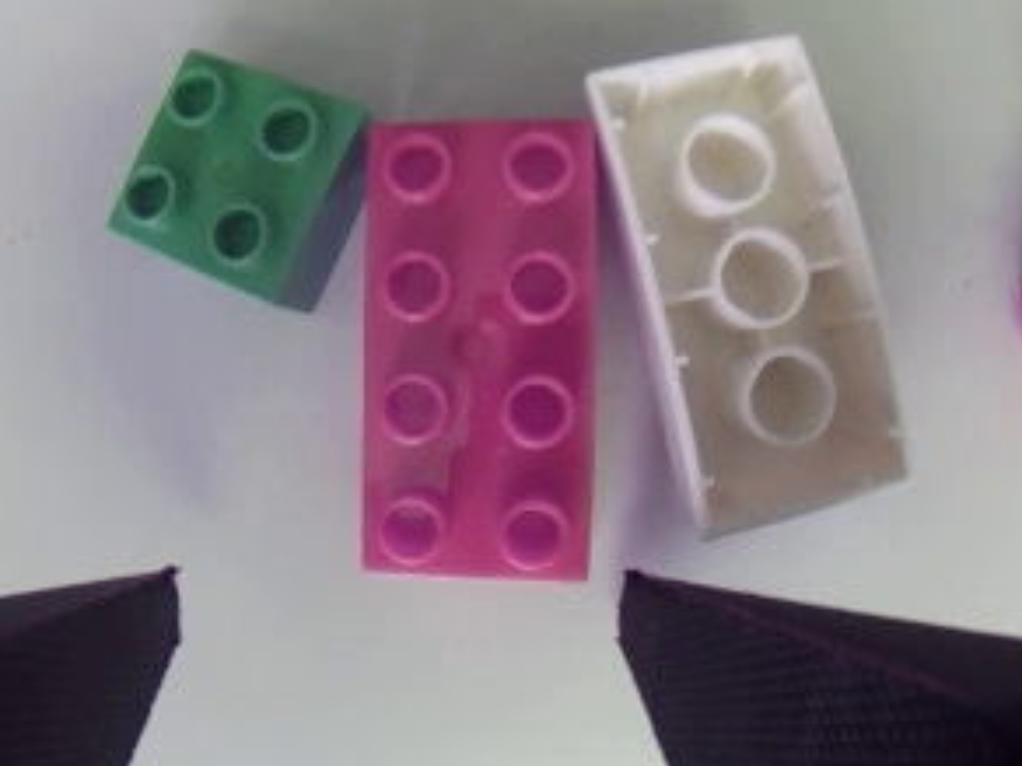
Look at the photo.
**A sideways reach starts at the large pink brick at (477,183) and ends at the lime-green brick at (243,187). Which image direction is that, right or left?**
left

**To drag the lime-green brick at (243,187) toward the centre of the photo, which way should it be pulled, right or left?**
right

